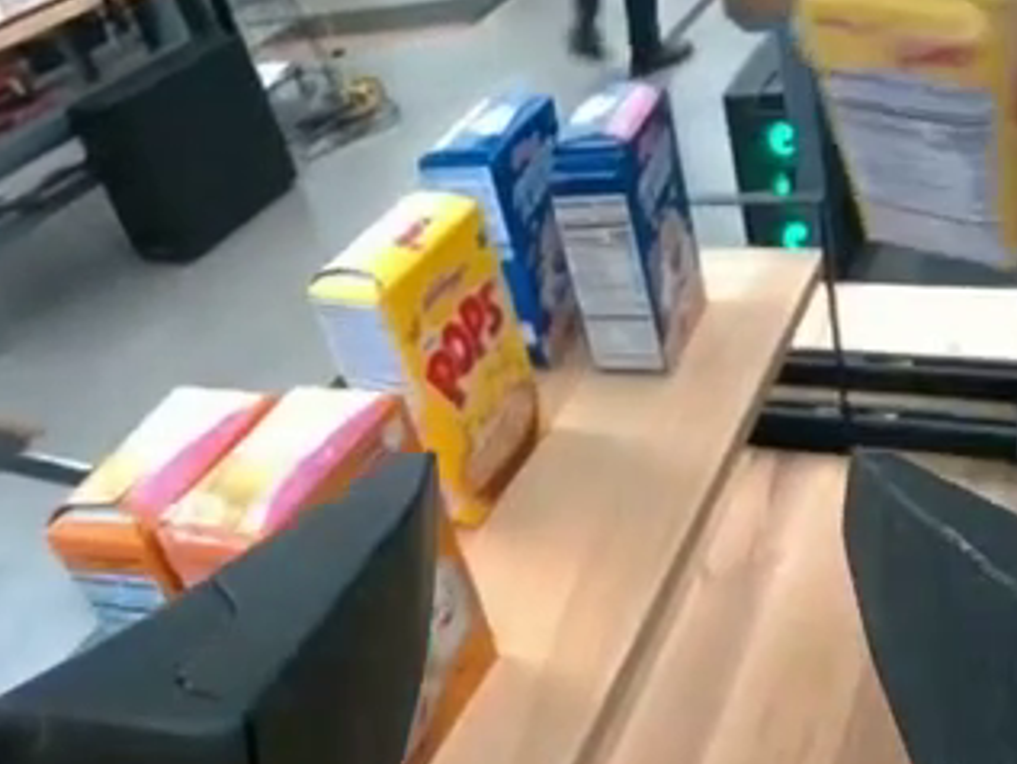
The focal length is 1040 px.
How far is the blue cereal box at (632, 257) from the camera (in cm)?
49.4
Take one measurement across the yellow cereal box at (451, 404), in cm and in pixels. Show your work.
Physical span ≈ 13.3 cm
Endpoints: (381, 219), (490, 507)
Span in pixels = √((490 − 381)² + (507 − 219)²) = 308 px
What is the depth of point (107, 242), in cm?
381.6
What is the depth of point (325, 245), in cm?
334.5
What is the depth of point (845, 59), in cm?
23.1
